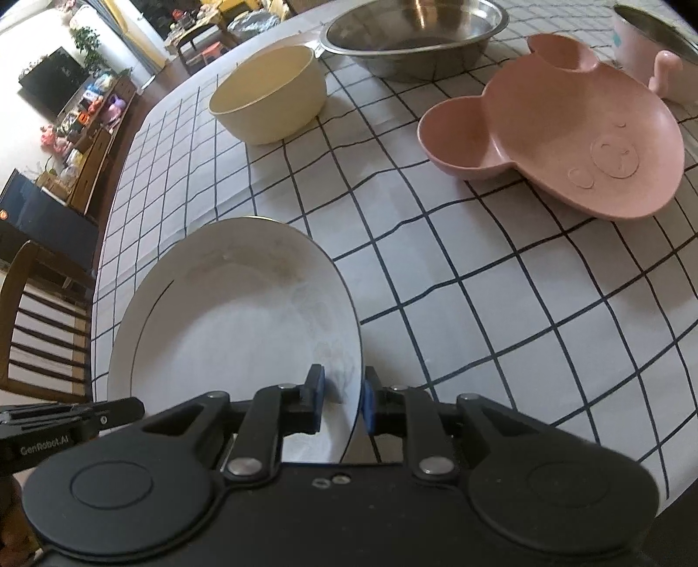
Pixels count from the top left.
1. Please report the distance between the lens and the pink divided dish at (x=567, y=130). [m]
0.186m
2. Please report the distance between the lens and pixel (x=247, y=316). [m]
0.188m
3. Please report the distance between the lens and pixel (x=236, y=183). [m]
0.280m
